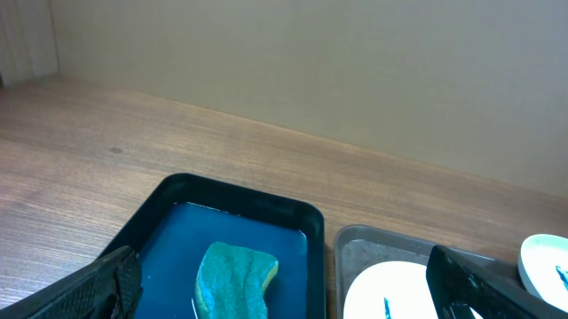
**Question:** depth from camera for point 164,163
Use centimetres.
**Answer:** 42.2 cm

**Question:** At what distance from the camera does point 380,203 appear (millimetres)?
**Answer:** 458 mm

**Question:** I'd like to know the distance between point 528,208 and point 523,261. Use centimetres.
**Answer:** 27.7 cm

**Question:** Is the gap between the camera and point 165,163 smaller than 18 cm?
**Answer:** No

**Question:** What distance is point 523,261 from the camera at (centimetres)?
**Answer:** 35.0 cm

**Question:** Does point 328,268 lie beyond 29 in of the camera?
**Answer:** No

